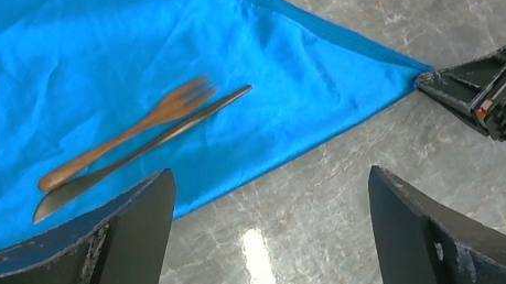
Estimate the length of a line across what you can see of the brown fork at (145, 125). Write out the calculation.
True size ≈ 16.2 cm
Edges: (45, 192), (210, 83)
Size in the image = √((210 - 45)² + (192 - 83)²) = 198 px
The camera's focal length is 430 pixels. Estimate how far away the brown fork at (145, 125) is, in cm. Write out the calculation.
Depth = focal length · true size / size in the image = 430 · 16.2 / 198 = 35.2 cm
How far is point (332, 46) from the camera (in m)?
0.456
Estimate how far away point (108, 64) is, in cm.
37.1
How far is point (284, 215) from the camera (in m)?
0.397
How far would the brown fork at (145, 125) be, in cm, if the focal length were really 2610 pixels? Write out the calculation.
Depth = focal length · true size / size in the image = 2610 · 16.2 / 198 = 213.5 cm
